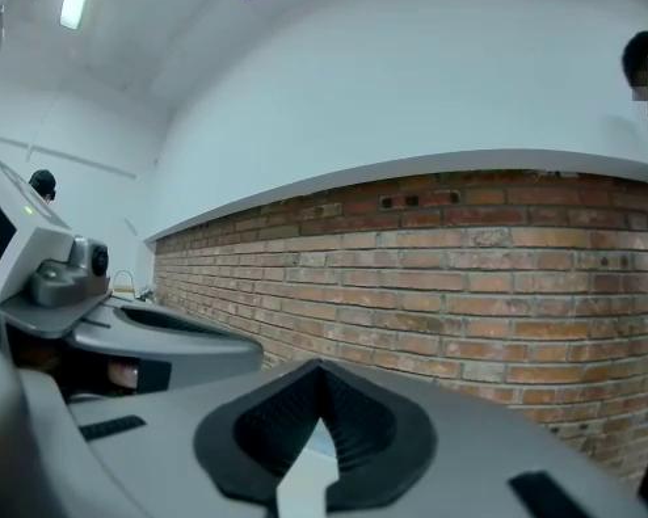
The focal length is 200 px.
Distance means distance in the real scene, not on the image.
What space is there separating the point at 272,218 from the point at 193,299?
0.811 metres

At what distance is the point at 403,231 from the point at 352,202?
195 millimetres

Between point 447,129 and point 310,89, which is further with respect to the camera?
point 310,89

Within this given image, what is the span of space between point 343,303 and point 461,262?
357mm

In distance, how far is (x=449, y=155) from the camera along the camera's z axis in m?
0.376

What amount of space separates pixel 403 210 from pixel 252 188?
20.56 inches

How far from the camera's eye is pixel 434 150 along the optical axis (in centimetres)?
38.0

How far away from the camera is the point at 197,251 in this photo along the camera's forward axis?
3.799 feet

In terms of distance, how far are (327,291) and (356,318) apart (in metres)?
0.128

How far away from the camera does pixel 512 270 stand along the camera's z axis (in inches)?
14.85

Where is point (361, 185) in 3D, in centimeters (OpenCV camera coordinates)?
(12.1, -24.1, 62.2)

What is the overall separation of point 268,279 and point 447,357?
0.674 metres

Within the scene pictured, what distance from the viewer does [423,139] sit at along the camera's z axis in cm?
39.3

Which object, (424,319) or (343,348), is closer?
(424,319)

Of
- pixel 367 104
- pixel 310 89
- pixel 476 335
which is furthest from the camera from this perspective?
pixel 310 89

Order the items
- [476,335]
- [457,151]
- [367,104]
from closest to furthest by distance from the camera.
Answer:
[457,151] < [476,335] < [367,104]

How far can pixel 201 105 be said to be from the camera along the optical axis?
4.076ft

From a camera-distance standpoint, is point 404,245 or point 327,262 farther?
point 327,262

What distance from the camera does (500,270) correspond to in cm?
39.3

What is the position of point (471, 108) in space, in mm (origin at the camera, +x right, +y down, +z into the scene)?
(339, -355, 333)

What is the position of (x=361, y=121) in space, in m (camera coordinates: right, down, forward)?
(0.100, -0.377, 0.477)

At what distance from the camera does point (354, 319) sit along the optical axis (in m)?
0.577

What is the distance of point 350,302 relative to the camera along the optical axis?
0.592m
